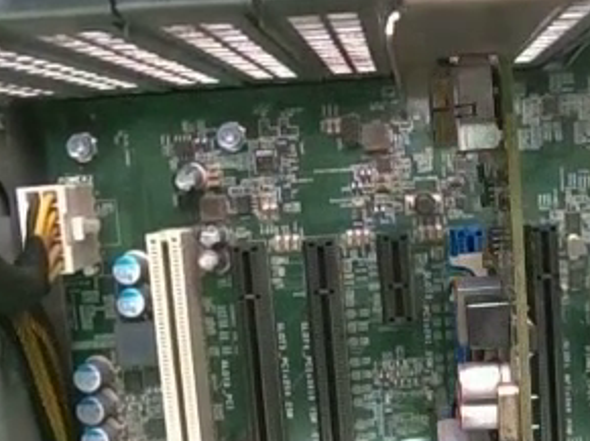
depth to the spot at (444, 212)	8.7in.
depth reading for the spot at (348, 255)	8.9in.
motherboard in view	Yes.
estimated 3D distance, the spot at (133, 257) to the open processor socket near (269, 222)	No open processor socket in view.
